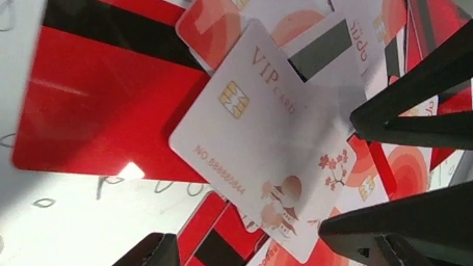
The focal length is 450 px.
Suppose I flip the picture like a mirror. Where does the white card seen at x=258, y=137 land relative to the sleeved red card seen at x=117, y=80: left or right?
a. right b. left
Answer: b
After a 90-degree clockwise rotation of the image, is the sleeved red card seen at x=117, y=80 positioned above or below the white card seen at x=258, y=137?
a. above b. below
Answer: a
